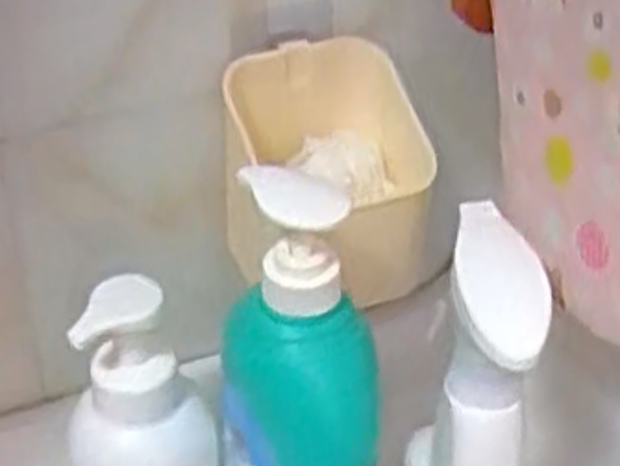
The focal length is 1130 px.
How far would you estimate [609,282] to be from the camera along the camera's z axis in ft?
1.578

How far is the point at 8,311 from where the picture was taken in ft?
2.179

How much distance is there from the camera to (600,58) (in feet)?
1.490

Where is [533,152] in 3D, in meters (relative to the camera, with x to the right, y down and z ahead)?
(0.101, -0.036, 0.513)

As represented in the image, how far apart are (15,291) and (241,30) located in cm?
20.4

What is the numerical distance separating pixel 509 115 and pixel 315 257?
0.377 feet

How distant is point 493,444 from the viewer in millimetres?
503

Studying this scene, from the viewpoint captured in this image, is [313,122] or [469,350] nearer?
[469,350]

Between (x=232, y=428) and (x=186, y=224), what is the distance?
0.151 metres

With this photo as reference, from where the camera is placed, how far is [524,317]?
449 mm

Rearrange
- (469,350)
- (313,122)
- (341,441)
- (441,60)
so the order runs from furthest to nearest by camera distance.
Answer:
(441,60)
(313,122)
(341,441)
(469,350)

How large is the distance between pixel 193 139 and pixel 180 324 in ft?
0.415

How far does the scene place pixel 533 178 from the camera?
0.518 m

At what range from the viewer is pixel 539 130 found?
0.503 metres

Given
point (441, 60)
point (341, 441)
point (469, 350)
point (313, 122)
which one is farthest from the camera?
point (441, 60)

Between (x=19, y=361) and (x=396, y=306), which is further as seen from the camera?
(x=396, y=306)

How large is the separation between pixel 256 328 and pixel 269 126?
13.8 centimetres

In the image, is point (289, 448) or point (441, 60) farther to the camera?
point (441, 60)

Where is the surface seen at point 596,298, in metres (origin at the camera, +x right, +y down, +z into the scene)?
(0.125, 0.029, 0.492)

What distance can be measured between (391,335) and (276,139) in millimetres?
206

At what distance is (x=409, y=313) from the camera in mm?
774

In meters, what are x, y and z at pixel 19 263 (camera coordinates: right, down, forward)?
(-0.168, 0.018, 0.650)

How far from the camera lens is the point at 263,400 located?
0.546 meters
